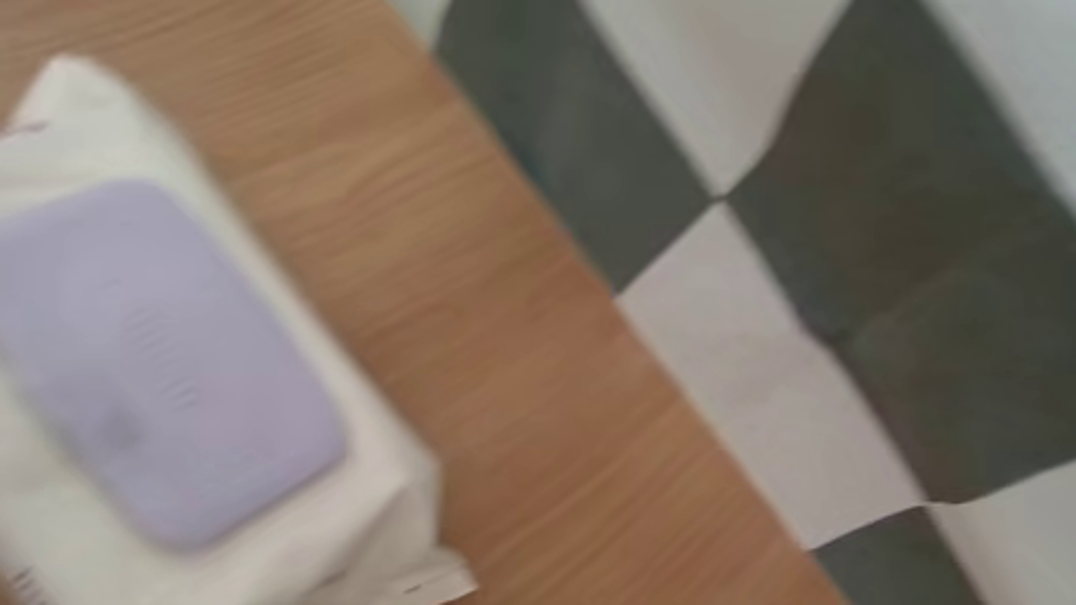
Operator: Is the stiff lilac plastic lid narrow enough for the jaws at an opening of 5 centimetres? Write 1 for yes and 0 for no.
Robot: 0
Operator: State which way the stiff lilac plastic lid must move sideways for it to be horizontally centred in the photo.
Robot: right
